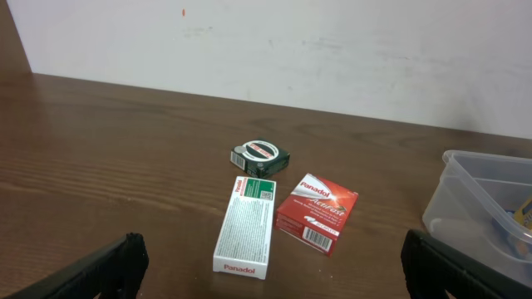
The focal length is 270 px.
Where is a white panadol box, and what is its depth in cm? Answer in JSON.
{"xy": [241, 257], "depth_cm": 24.6}
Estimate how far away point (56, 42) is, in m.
0.56
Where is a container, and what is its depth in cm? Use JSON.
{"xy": [470, 227], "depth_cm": 26.2}
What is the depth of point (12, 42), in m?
0.55
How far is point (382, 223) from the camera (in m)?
0.34
